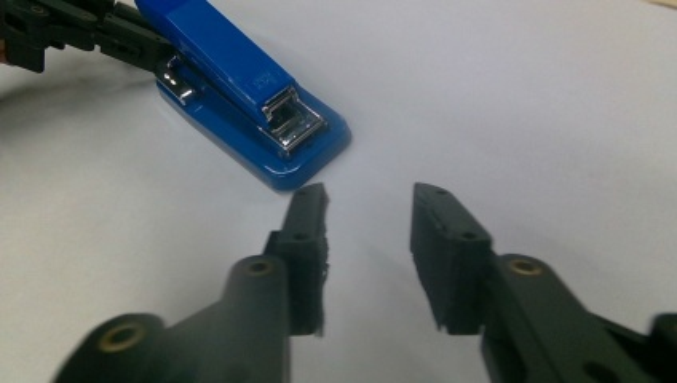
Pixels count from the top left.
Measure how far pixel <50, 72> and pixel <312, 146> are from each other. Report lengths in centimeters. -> My estimate is 22.4 cm.
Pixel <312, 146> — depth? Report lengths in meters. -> Looks like 0.160 m.
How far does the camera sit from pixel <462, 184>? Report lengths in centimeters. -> 14.9 cm.
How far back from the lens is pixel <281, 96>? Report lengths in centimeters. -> Somewhere near 15.5 cm.
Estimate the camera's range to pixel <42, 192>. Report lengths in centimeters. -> Its depth is about 18.6 cm.
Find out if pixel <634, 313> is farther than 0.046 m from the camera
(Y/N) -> Y
